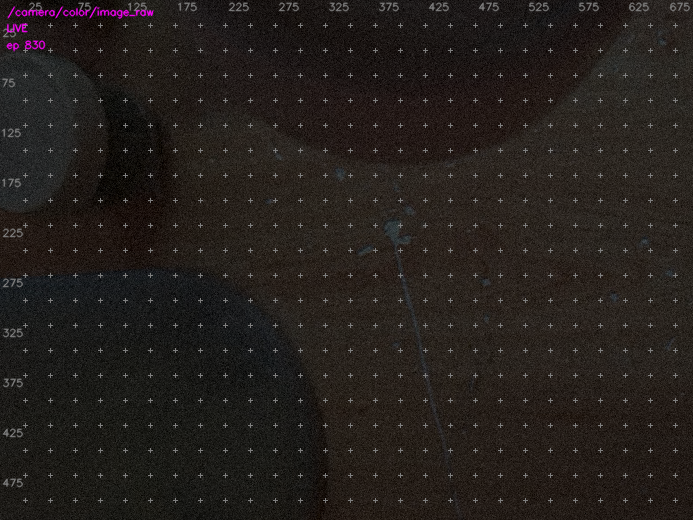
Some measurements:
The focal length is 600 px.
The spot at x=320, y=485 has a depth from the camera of 35.9 cm.
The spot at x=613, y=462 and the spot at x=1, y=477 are 26.0 cm apart.
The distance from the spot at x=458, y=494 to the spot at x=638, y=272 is 15.1 cm.
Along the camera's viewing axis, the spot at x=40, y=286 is 31.9 cm out.
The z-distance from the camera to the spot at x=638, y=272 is 27.5 cm.
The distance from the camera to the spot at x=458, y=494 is 32.9 cm.
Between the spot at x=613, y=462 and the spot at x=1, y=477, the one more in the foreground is the spot at x=1, y=477.
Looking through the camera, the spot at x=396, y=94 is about 7.5 cm away.
